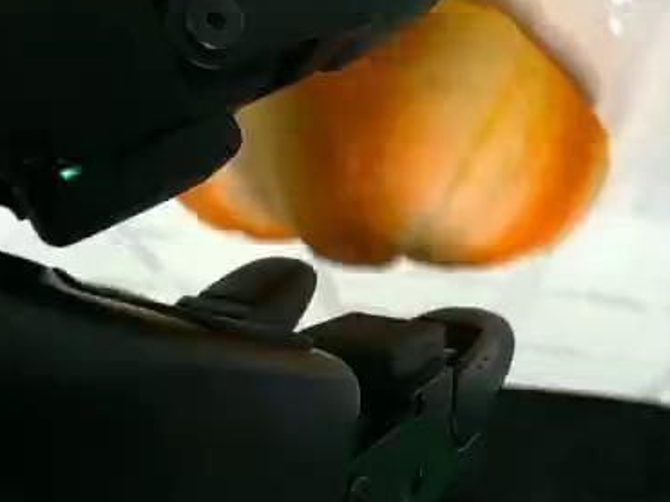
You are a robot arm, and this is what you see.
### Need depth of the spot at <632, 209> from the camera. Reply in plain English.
About 199mm from the camera.

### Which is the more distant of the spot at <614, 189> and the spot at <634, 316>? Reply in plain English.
Looks like the spot at <634, 316>.

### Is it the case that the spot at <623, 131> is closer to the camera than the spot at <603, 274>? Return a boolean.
true

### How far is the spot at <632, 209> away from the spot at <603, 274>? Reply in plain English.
Around 56mm, point to point.

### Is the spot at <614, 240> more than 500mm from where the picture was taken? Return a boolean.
false

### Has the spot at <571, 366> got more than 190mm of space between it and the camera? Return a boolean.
true

